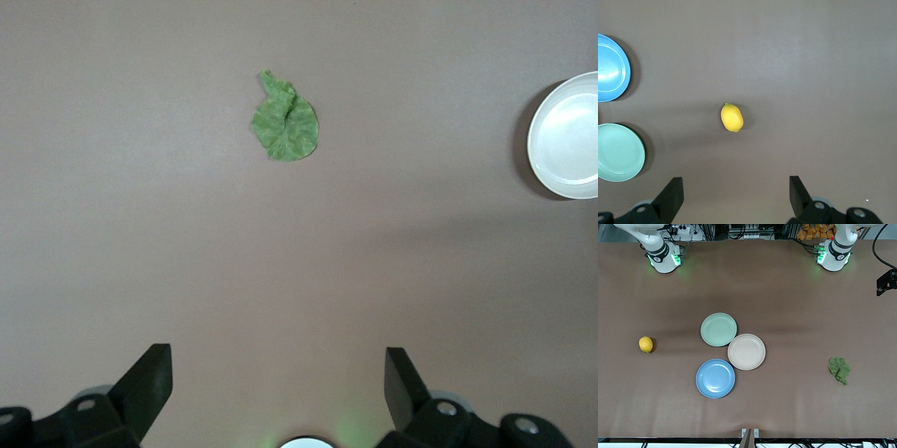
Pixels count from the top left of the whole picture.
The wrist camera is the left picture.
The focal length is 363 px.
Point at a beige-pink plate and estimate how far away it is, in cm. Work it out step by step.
Location: (564, 137)
Opposite edges: (562, 82), (562, 196)
Size in the image = 196 - 82 = 114 px
Physical size: about 18.0 cm
Distance from the camera = focal length * physical size / size in the image = 363 * 18.0 / 114 = 57.3 cm
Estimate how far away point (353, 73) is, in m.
0.586
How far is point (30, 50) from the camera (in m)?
0.592
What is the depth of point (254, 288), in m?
0.665
